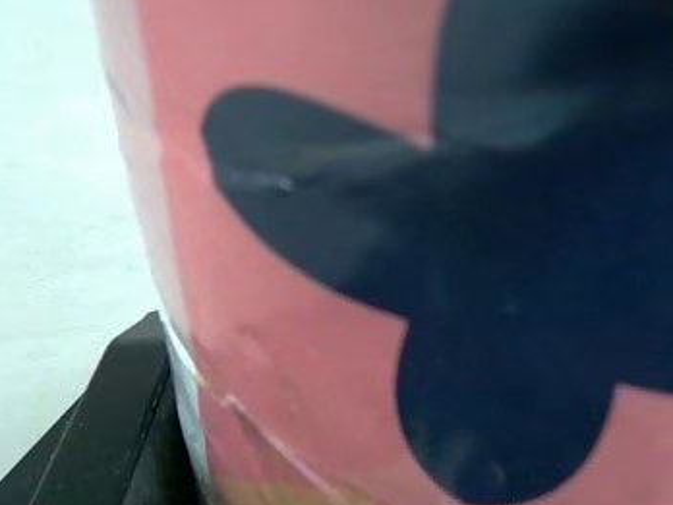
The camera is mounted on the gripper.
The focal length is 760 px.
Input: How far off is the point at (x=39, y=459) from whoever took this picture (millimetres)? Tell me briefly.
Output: The point at (x=39, y=459) has a depth from the camera of 67 mm.
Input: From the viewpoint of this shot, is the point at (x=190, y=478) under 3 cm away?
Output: no
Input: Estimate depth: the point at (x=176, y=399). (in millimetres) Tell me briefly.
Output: The range from the camera to the point at (x=176, y=399) is 70 mm.
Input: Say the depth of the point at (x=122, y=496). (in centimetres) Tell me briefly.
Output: The range from the camera to the point at (x=122, y=496) is 6.3 cm.
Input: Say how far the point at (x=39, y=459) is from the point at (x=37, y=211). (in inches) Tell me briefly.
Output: The 3D distance between the point at (x=39, y=459) and the point at (x=37, y=211) comes to 3.0 in.
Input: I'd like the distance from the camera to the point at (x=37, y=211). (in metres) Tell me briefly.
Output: From the lens, the point at (x=37, y=211) is about 0.134 m away.
